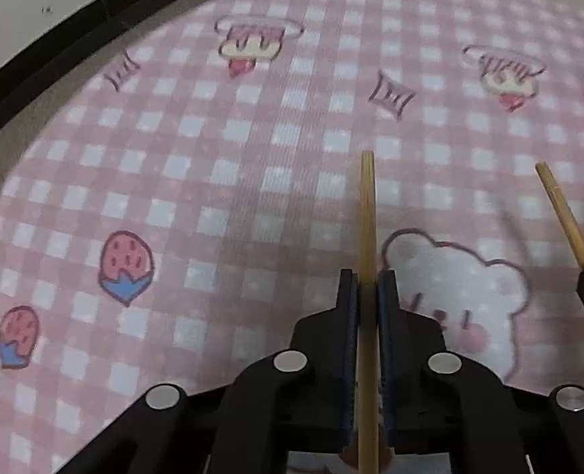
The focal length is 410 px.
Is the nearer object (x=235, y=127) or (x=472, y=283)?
(x=472, y=283)

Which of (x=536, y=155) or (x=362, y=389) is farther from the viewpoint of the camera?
(x=536, y=155)

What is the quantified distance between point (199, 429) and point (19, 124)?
1.44 m

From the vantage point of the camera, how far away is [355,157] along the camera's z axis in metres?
0.19

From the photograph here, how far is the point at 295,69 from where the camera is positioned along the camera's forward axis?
210mm

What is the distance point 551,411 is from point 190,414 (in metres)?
0.07

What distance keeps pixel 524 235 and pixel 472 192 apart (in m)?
0.03

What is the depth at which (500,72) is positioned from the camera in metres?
0.21

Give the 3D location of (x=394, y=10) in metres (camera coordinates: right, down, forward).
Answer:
(0.062, -0.145, 0.231)

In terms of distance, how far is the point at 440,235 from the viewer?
16.9cm

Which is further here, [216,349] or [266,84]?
[266,84]

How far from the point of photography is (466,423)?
6.2 centimetres

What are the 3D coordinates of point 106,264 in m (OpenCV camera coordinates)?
(-0.081, 0.014, 0.168)

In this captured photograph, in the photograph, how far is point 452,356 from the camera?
3.14 inches

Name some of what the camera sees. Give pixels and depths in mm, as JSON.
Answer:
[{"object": "checked tablecloth", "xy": [178, 143], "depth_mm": 192}, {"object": "bamboo chopstick", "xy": [367, 223], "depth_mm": 144}, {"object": "bench", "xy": [245, 183], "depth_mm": 183}]

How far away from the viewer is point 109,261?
16.9 centimetres

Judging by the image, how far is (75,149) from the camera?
7.58 inches

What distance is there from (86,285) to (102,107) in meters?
0.10
